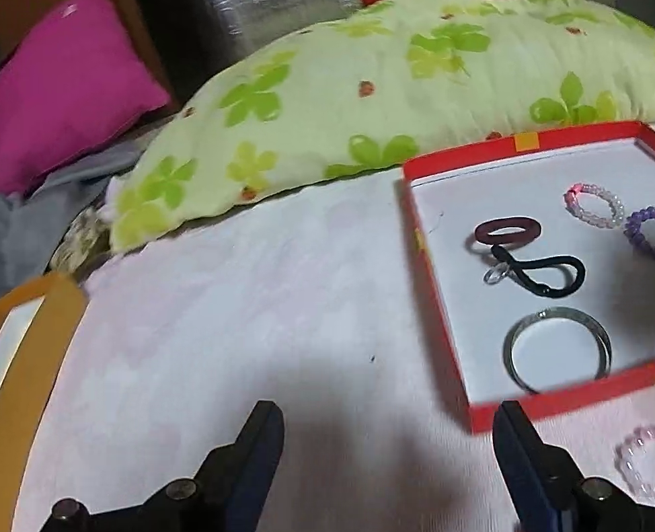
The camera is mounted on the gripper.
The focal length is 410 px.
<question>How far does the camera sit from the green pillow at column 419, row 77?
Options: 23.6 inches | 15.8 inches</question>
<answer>15.8 inches</answer>
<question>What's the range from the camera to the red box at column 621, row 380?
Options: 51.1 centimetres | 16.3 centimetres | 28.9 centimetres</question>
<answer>16.3 centimetres</answer>
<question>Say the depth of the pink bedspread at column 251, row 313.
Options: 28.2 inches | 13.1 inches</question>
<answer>13.1 inches</answer>
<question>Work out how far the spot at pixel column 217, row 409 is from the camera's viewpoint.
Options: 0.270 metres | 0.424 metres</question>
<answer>0.270 metres</answer>
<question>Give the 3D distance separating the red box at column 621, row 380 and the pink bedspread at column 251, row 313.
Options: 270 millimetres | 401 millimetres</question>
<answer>270 millimetres</answer>
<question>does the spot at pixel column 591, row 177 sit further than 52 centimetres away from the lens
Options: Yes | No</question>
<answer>No</answer>
